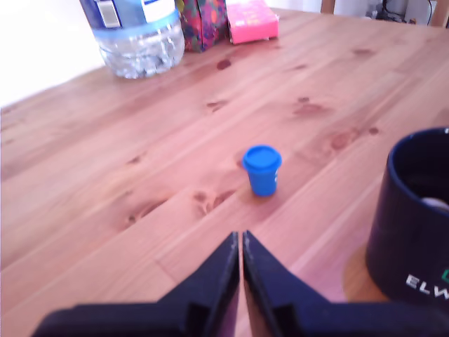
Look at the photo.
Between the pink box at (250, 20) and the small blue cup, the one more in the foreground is the small blue cup.
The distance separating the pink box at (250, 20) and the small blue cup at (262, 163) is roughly 43.4 cm.
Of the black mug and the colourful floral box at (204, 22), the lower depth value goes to the black mug.
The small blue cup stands 4.1 cm high.
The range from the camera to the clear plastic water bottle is 51.4 cm.
